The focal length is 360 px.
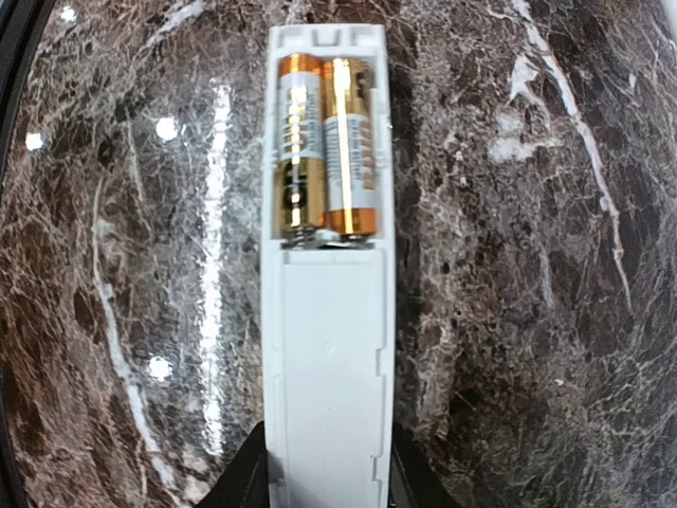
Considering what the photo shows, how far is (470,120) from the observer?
0.327ft

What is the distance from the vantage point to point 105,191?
0.345 ft

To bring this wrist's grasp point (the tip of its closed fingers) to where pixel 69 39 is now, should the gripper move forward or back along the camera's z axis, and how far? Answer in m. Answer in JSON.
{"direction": "forward", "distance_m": 0.017}

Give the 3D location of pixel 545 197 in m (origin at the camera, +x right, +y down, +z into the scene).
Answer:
(0.067, -0.018, 0.097)

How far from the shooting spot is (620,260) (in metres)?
0.095

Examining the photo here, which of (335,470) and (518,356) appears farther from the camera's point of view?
(518,356)

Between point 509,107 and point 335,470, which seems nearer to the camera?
point 335,470

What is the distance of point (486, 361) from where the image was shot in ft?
0.314

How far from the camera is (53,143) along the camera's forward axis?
108 mm

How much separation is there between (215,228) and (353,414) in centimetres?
6.4

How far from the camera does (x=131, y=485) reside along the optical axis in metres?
0.099

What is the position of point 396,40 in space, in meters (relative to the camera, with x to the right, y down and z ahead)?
(0.022, -0.069, 0.102)

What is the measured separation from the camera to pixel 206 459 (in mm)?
98

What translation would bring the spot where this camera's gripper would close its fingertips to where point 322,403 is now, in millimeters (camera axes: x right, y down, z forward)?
(-2, -19, -18)

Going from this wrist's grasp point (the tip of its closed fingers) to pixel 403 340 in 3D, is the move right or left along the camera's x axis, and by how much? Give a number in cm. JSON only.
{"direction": "right", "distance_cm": 2.0}

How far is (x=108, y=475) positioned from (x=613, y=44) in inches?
10.15

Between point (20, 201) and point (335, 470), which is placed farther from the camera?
point (20, 201)

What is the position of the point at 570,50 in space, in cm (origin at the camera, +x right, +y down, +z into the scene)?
(9.0, -7.6, 9.9)

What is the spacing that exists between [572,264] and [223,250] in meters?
0.107

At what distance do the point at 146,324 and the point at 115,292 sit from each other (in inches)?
0.60

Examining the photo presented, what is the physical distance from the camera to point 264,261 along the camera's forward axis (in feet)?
0.261

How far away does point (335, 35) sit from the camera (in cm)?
8.1

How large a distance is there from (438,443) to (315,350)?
5.4 cm

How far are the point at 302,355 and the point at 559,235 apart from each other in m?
0.084

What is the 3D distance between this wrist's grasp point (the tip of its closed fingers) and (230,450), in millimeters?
32
